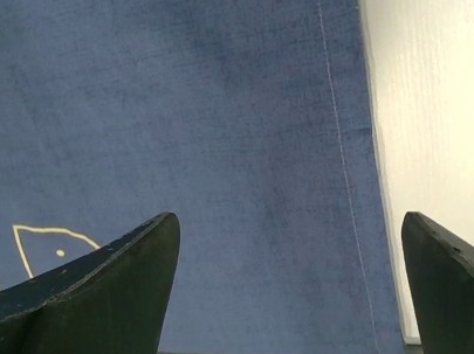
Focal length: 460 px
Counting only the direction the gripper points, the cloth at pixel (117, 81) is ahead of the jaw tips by 15.9 cm.
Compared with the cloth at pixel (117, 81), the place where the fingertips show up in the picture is lower.
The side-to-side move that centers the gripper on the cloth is 12.1 cm to the left.
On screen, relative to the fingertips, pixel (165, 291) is lower.
